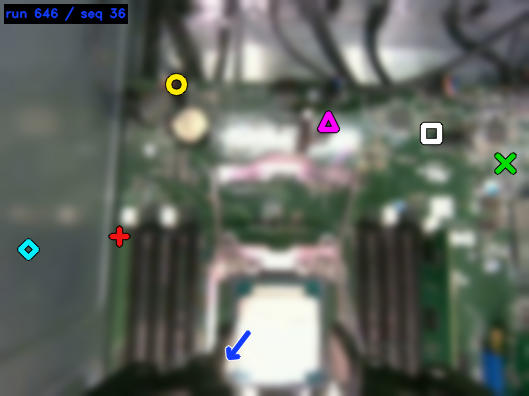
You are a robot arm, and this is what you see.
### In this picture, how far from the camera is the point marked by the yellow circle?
17.9 centimetres

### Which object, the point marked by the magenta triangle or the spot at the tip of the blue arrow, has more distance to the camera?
the point marked by the magenta triangle

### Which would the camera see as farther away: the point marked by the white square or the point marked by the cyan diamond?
the point marked by the white square

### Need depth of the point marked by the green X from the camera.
19.2 centimetres

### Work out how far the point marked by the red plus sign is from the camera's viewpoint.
18.1 centimetres

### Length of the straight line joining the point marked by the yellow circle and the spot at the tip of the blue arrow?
14.0 centimetres

